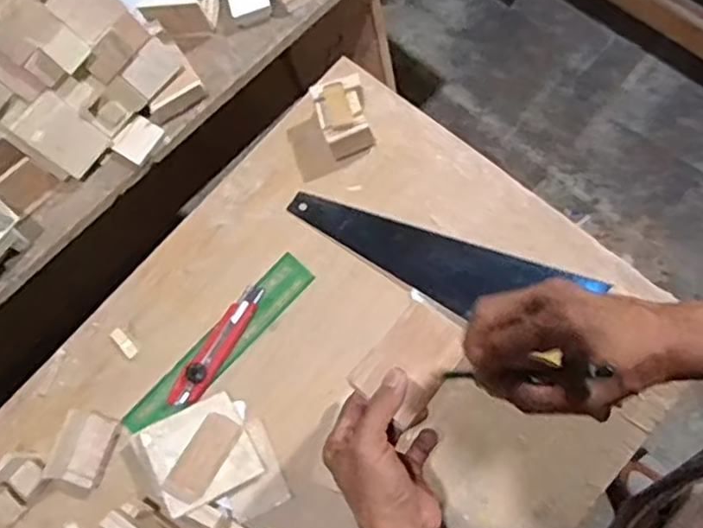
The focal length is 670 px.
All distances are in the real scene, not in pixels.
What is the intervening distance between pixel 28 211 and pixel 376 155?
0.408 metres

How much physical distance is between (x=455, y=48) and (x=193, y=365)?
1.310m

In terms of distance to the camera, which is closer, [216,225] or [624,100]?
[216,225]

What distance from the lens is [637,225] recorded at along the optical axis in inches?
59.14

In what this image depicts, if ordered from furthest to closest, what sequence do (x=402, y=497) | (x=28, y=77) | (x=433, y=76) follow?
1. (x=433, y=76)
2. (x=28, y=77)
3. (x=402, y=497)

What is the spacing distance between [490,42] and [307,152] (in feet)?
3.655

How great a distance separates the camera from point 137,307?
75.7 cm

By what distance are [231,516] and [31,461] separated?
0.219 m

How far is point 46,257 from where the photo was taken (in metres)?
0.784

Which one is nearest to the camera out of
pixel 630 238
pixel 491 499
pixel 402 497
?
pixel 402 497

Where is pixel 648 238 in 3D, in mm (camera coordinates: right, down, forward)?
(670, -58, 1489)

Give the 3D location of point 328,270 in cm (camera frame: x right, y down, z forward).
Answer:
(-2.5, 0.8, 73.5)

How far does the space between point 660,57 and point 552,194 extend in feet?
1.527

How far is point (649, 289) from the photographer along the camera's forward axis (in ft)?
2.219

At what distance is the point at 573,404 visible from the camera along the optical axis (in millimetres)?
410

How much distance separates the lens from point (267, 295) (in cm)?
73.6

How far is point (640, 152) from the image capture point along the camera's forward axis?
158.2 centimetres

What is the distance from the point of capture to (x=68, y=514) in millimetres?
684

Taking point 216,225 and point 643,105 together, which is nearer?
point 216,225

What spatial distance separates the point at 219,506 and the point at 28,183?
42.9cm

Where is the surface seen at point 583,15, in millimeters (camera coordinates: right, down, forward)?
(589, -631, 1696)

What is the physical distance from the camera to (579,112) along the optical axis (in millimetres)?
1630

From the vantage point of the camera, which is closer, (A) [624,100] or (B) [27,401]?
(B) [27,401]
